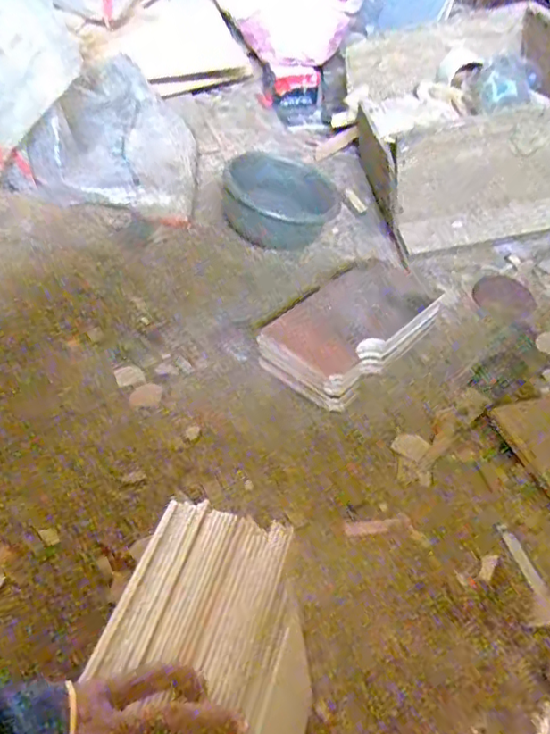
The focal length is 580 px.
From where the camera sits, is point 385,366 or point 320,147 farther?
point 320,147

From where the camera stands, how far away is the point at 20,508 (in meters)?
0.606

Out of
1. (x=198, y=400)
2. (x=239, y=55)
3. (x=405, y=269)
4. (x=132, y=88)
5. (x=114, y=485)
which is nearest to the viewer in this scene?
(x=114, y=485)

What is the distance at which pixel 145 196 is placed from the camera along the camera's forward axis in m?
0.967

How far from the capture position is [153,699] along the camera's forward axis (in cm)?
34.7

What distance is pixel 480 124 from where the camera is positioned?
895mm

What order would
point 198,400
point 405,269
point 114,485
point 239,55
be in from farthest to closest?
point 239,55, point 405,269, point 198,400, point 114,485

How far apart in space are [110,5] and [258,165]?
0.613 metres

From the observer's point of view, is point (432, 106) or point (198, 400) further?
point (432, 106)

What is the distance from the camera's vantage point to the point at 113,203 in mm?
920

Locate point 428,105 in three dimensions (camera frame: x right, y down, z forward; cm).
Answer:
(31.2, -53.3, 117.6)

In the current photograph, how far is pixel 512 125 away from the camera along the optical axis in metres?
0.895

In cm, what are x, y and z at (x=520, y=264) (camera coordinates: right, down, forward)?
(38.8, -16.2, 91.3)

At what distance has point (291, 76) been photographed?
4.367 feet

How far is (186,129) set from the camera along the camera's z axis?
4.204 ft

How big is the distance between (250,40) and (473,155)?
68.0 cm

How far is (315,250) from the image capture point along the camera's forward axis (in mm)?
948

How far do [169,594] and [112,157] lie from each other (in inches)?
34.37

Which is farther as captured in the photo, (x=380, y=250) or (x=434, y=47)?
(x=434, y=47)

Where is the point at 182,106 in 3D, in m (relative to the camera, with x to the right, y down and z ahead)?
(-0.204, -0.574, 1.272)

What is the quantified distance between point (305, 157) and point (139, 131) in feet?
1.073

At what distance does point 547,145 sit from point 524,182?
0.205 feet

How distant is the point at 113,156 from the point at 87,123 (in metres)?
0.098
